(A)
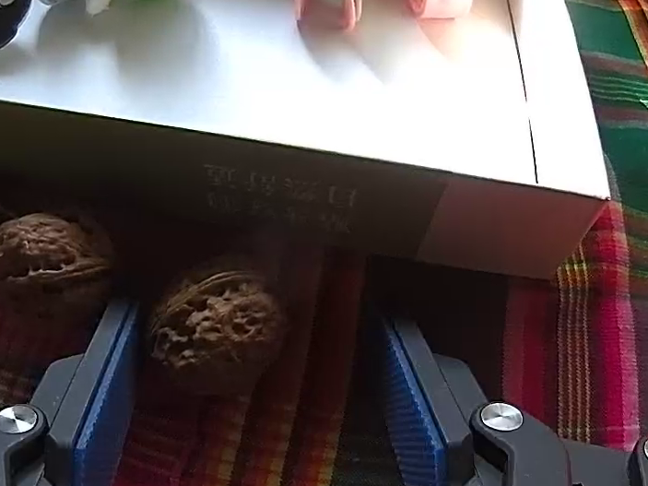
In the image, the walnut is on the left.
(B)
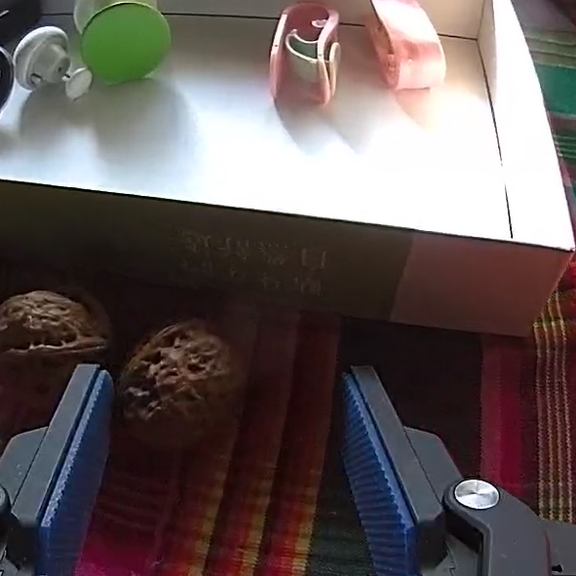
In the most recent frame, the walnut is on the left.
